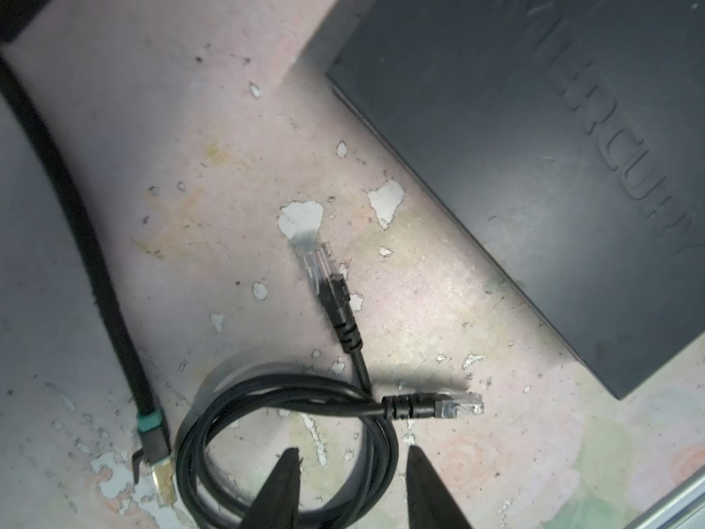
Q1. Camera distance of the point at x=135, y=483? I need it in cm.
A1. 14.5

Q2. Find the distance between the point at x=57, y=83 and the camera. I need it in cm.
A2. 10.9

Q3. Which of the two, the point at x=34, y=479 or the point at x=339, y=77, is further from the camera?
A3. point at x=34, y=479

Q4. Using depth, how far is the point at x=544, y=366 from the point at x=34, y=479? I need it in cm.
A4. 26.4

Q5. i need the depth for the point at x=523, y=87
I need it in cm.
A5. 9.6

Q6. how far away is the point at x=523, y=87 from the point at x=339, y=77
I need it in cm.
A6. 5.7

